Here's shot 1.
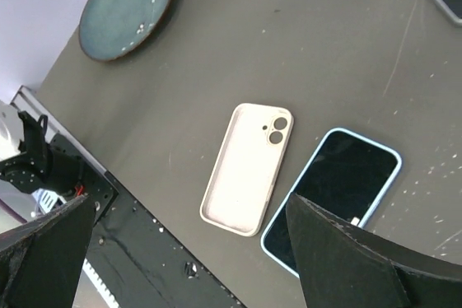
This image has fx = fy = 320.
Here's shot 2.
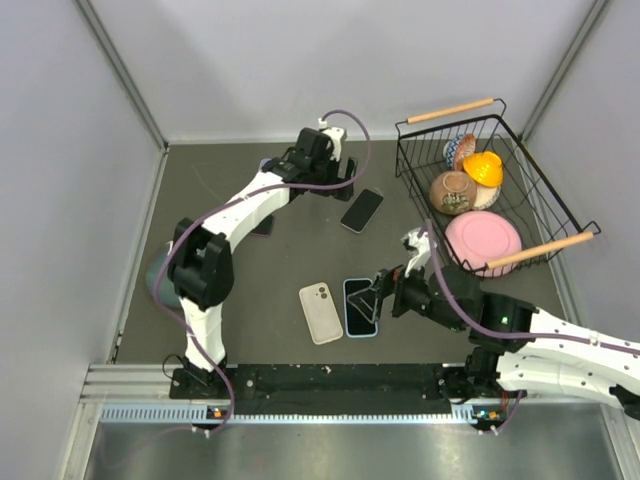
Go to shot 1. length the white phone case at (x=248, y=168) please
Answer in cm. 15.5 centimeters
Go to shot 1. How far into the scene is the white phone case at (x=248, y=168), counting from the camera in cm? 38.1 centimeters
